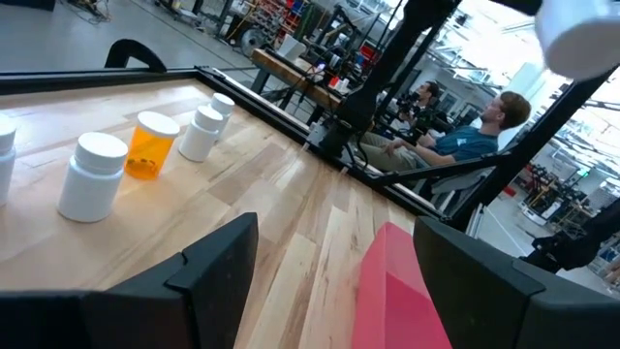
In the picture, is moving to the white cap located at (x=156, y=122) from the centre a move towards or away from the left edge?
Towards

Should a stitched panorama frame go on the left or right edge to reveal more space on the side of the gripper opposite the smooth white bottle located at (x=223, y=105)?
Right

If a grasp were aimed at the exact centre of this view, on which side of the gripper would the white cap located at (x=156, y=122) be, left or right?
Left

